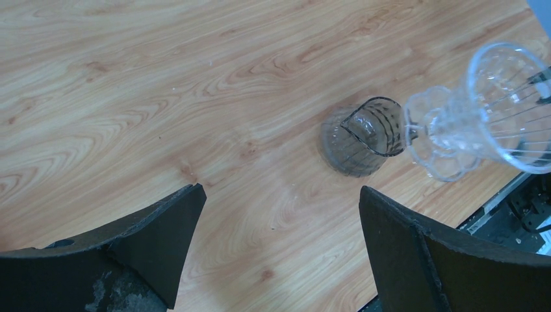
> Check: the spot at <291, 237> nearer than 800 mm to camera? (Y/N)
Y
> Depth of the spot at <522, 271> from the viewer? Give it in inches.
roughly 2.0 in
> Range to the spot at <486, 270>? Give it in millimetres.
roughly 58 mm
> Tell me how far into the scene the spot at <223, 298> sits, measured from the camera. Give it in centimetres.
roughly 35.1 cm
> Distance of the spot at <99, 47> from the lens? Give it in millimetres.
roughly 367 mm
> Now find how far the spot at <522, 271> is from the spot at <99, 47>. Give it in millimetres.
roughly 456 mm
